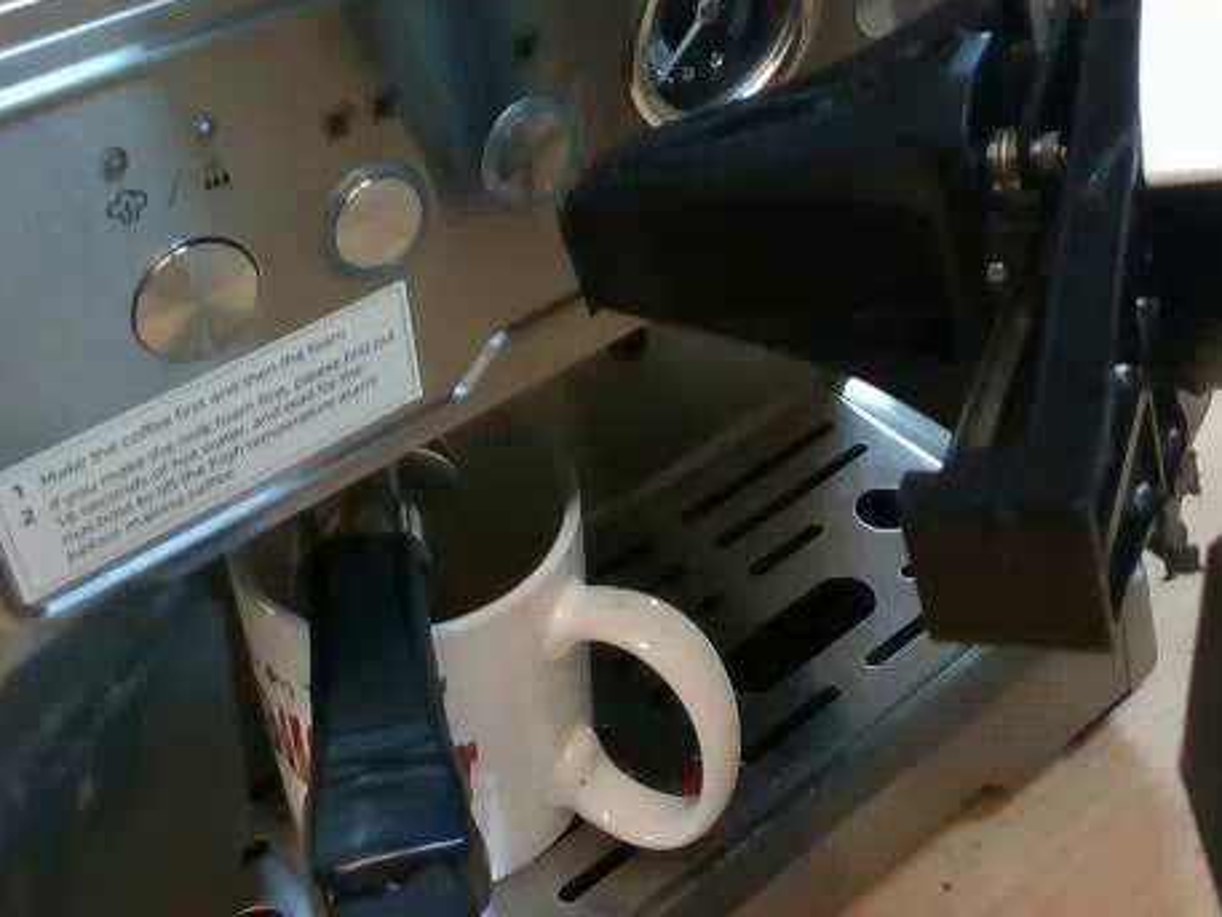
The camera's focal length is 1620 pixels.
Q1. Say which is nearer to the lens: the shiny steel espresso machine or the white mug. Format: JSON
A1. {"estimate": "shiny steel espresso machine"}

Q2. Estimate how far from the lens the knob at (196,300) is. Use centimeters. Format: JSON
A2. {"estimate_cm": 23.2}

Q3. From this photo, how wide is the knob at (196,300) in centimeters? Format: JSON
A3. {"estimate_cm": 1.8}

